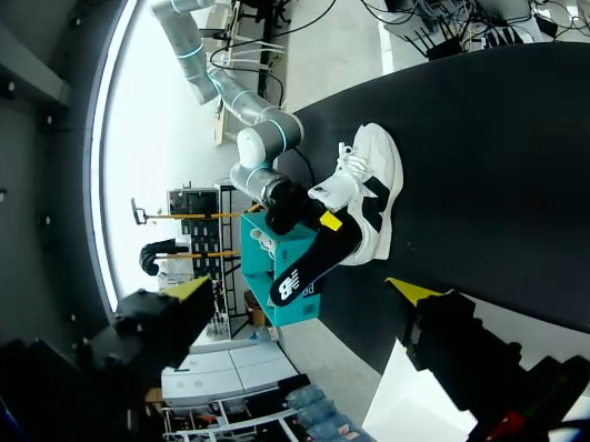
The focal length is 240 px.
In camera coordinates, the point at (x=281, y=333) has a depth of 3.20 meters.
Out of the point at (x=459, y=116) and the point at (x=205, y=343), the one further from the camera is the point at (x=205, y=343).
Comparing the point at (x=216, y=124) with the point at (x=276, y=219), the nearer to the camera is the point at (x=276, y=219).
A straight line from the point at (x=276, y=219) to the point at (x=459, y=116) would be 0.41 meters long.
